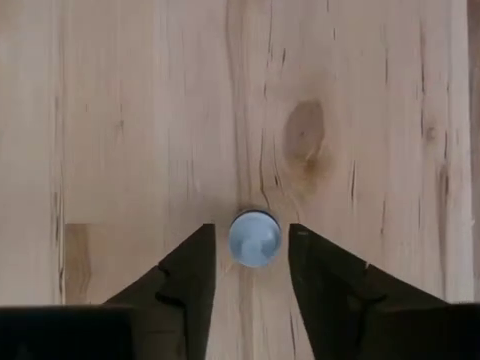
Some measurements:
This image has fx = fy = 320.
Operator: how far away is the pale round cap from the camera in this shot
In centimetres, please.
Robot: 9.8
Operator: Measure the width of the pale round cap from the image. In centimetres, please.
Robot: 1.6
